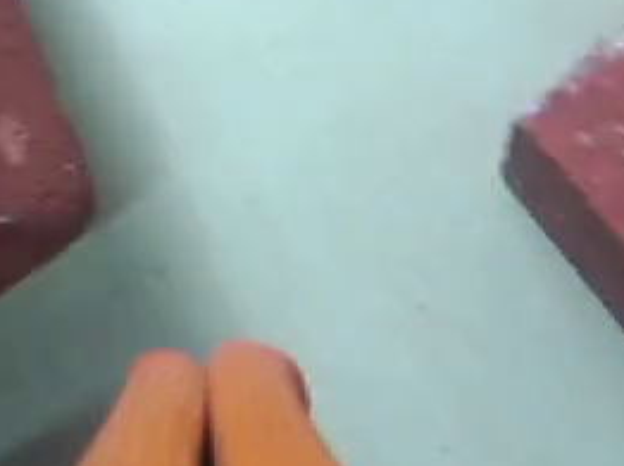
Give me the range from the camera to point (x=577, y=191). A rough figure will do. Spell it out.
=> Eight inches
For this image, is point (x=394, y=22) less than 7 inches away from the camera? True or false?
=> False
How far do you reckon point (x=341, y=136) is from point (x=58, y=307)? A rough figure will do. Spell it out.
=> Three inches
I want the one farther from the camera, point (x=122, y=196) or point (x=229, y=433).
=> Point (x=122, y=196)
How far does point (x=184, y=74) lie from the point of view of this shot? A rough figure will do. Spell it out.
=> Eleven inches
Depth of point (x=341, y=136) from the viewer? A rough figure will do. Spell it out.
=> Eleven inches
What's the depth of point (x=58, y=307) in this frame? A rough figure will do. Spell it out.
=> Eleven inches
